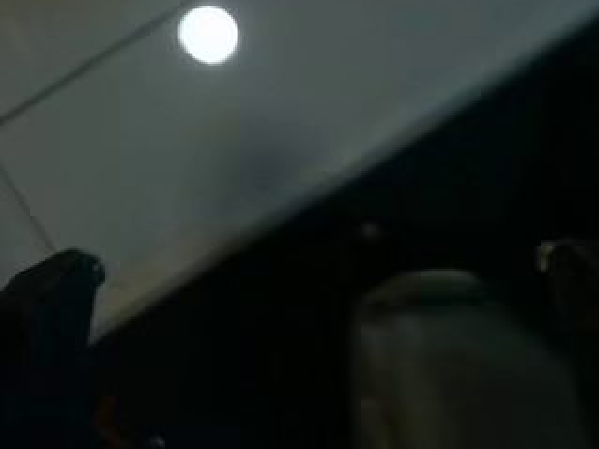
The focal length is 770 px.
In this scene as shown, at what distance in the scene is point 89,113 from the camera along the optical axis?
0.67 m

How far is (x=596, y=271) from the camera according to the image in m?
0.10

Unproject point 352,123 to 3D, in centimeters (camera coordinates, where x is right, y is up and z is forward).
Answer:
(4.6, 9.0, 67.7)

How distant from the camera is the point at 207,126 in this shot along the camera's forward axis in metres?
0.67

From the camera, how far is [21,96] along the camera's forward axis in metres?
0.66

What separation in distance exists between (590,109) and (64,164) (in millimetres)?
468

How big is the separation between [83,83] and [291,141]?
192 millimetres

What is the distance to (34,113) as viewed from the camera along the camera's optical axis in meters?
0.67

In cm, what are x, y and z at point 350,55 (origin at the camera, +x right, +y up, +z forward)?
(4.4, 15.0, 67.2)

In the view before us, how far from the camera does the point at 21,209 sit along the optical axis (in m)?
0.68

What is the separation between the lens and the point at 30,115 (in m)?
0.67

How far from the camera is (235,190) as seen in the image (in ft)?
2.24

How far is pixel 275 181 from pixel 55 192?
0.20 metres

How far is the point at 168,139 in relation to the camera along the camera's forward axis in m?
0.68

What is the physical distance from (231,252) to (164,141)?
4.58 inches

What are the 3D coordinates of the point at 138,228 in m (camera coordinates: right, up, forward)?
(-0.145, -0.003, 0.685)
